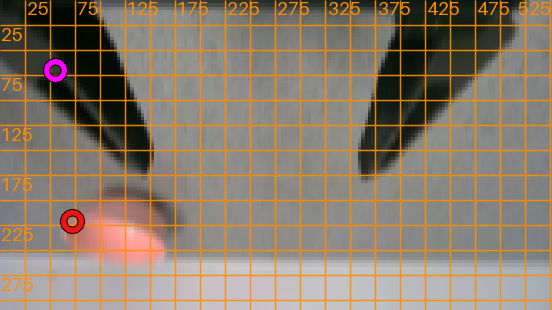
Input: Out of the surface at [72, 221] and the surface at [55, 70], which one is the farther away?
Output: The surface at [72, 221].
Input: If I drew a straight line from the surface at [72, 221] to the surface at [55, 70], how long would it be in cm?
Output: About 39.4 centimeters.
